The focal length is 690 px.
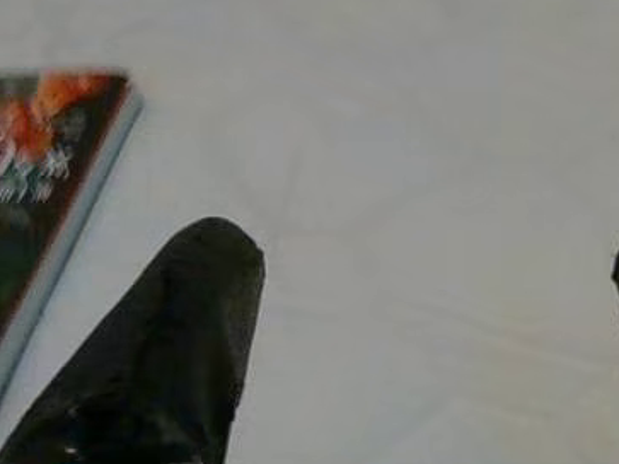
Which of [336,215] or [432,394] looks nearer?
[432,394]

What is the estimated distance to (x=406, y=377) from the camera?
28.6cm

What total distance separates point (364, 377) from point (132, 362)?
229 mm

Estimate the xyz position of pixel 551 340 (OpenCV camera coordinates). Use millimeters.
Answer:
(103, 46, 283)

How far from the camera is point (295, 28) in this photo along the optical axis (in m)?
0.445

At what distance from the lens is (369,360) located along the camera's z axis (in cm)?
29.4

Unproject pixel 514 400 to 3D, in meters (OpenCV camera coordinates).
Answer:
(0.083, 0.068, 0.272)

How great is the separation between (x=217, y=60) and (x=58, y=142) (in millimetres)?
110

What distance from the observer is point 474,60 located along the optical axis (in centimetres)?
39.9

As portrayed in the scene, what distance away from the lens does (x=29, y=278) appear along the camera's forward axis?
33.3 centimetres

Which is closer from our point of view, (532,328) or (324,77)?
(532,328)

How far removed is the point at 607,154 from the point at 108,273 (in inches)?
10.14

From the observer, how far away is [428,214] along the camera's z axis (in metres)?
0.334

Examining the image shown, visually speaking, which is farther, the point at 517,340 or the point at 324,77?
the point at 324,77

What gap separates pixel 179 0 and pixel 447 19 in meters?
0.188

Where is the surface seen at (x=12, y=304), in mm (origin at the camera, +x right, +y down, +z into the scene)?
(-130, 32, 326)

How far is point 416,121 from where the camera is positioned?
37.4 centimetres

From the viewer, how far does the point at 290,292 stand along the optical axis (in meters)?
0.321

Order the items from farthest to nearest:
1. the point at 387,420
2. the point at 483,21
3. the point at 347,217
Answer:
the point at 483,21, the point at 347,217, the point at 387,420

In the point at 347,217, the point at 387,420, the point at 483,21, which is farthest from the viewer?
the point at 483,21

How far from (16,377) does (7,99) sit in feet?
0.572

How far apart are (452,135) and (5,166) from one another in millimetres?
237

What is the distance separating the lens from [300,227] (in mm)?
343
